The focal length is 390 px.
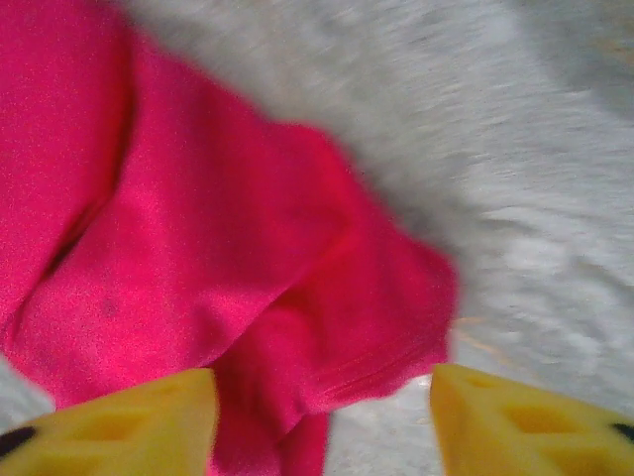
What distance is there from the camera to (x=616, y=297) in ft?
0.503

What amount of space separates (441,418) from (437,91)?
12.9 cm

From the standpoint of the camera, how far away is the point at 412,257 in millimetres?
159

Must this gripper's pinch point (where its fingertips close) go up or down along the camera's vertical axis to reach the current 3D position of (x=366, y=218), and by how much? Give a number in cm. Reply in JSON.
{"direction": "up", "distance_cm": 4.4}

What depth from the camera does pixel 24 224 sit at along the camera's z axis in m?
0.183

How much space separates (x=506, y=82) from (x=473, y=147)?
27mm

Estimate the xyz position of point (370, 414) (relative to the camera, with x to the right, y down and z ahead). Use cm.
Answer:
(2.7, 9.1, 19.9)

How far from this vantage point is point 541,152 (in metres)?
0.154

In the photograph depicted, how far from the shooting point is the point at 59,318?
0.601 ft

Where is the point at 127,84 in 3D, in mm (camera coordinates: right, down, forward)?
(-88, -71, 176)

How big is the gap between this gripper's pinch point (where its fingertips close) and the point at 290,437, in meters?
0.126

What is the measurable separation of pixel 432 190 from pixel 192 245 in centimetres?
10.3

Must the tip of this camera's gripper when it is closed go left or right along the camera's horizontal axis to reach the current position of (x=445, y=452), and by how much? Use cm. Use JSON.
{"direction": "right", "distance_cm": 2.7}

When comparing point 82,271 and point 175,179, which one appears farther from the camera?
point 82,271

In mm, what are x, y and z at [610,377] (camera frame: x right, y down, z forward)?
(121, 58, 159)

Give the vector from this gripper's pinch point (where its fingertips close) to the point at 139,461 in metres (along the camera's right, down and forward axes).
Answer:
(-0.028, -0.001, -0.035)

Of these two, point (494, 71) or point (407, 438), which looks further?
point (407, 438)

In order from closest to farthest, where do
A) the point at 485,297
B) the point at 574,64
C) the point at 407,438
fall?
1. the point at 574,64
2. the point at 485,297
3. the point at 407,438

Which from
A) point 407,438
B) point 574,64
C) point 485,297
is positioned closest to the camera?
point 574,64

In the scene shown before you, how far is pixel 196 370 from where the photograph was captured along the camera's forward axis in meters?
0.087

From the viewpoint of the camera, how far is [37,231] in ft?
0.599

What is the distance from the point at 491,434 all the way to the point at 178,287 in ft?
0.362

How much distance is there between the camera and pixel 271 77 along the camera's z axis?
0.611 ft

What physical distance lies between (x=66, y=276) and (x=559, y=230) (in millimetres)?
218

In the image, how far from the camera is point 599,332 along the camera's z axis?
0.517 ft

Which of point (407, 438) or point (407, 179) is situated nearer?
point (407, 179)
